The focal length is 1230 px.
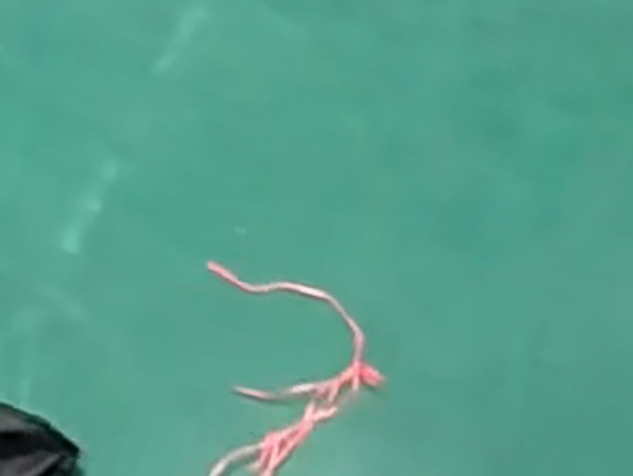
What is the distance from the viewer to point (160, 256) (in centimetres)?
131.7

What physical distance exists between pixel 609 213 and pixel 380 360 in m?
0.293

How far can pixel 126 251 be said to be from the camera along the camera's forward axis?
1.323 metres

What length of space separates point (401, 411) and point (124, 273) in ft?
1.095

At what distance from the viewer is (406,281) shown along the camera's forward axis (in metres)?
1.278

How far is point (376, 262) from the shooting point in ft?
4.243

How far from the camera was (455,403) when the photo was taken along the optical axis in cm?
119.6

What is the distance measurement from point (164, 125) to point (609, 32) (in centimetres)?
54.5

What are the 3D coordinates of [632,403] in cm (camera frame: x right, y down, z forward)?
(30.9, 16.2, 119.5)

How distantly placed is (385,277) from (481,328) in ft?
0.376

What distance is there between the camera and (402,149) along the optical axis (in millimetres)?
1387

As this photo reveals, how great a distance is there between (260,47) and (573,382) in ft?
1.903

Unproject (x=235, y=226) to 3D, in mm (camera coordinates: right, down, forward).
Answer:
(-87, -11, 1331)

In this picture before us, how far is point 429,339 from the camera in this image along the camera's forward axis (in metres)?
1.237

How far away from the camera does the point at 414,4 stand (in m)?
1.580

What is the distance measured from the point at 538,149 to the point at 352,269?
258 mm

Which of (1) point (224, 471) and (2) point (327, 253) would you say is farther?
(2) point (327, 253)

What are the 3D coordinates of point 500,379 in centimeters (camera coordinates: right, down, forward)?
(18.2, 13.9, 120.7)

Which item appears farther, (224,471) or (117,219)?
(117,219)

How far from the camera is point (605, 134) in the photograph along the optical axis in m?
1.368
